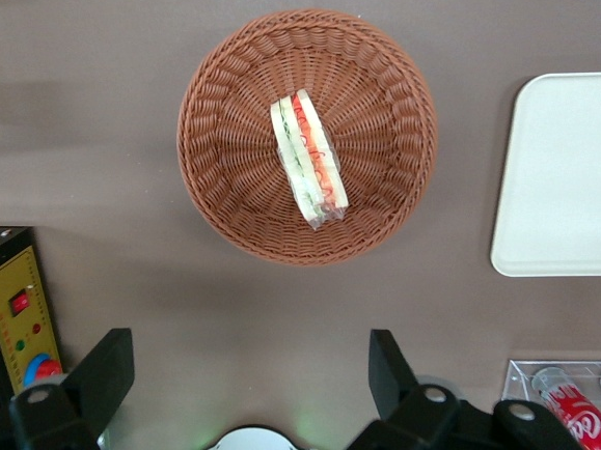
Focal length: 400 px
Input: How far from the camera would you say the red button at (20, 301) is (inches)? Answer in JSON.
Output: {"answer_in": 20.7}
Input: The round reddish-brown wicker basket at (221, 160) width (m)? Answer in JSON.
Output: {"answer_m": 0.290}
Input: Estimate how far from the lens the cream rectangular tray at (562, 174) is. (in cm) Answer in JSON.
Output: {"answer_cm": 50.5}
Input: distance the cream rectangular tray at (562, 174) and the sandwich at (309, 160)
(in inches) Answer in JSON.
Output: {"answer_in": 13.2}
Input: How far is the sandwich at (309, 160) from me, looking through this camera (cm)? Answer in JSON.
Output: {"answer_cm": 41.8}
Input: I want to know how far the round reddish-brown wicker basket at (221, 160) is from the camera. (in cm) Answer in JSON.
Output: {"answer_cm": 50.8}
